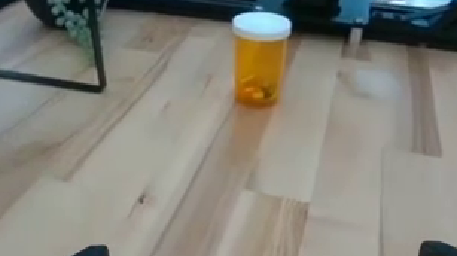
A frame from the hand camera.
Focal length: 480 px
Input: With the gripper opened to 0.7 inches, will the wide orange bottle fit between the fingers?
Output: no
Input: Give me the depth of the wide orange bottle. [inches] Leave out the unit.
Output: 14.8
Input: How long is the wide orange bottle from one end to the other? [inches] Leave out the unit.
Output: 3.0
